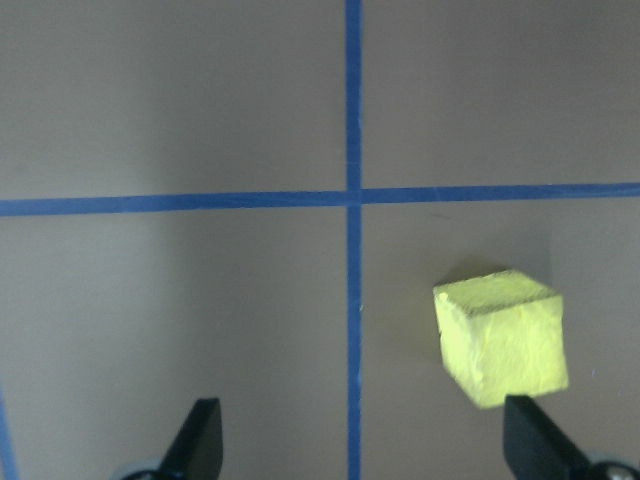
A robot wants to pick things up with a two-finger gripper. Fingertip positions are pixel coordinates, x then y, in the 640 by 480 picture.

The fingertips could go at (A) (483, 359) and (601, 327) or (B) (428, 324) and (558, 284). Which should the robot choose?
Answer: B

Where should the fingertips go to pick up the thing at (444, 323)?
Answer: [[445, 379], [544, 281]]

